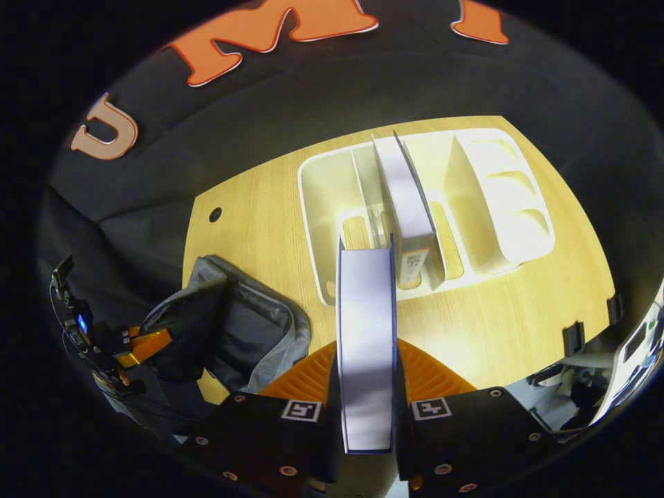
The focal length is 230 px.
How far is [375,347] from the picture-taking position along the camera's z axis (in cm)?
10.9

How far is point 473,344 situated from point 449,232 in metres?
0.244

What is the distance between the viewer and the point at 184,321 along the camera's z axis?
0.296 m

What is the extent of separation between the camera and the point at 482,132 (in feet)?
0.770

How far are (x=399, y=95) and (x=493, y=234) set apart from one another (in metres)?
0.422

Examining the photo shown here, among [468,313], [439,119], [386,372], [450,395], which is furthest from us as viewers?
[439,119]

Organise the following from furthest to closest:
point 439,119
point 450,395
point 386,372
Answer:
point 439,119
point 386,372
point 450,395

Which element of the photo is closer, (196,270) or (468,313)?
(468,313)

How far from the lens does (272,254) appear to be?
1.653ft

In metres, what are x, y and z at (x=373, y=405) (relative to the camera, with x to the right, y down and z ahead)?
(0.020, 0.100, 0.094)

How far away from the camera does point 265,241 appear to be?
52.4 centimetres

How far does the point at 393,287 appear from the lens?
117 millimetres

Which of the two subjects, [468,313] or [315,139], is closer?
[468,313]

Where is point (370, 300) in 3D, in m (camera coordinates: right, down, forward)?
(0.021, 0.033, 0.119)

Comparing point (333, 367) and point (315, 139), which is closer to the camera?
point (333, 367)

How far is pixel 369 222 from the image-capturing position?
43.6 centimetres

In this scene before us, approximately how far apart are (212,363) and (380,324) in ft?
1.745

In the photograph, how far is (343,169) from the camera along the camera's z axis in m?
0.337

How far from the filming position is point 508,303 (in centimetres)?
29.5

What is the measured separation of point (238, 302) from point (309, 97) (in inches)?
21.05

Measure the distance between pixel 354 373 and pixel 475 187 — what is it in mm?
304

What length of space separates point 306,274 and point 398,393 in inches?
15.42

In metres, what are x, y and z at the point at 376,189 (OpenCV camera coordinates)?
(0.080, -0.127, 0.393)
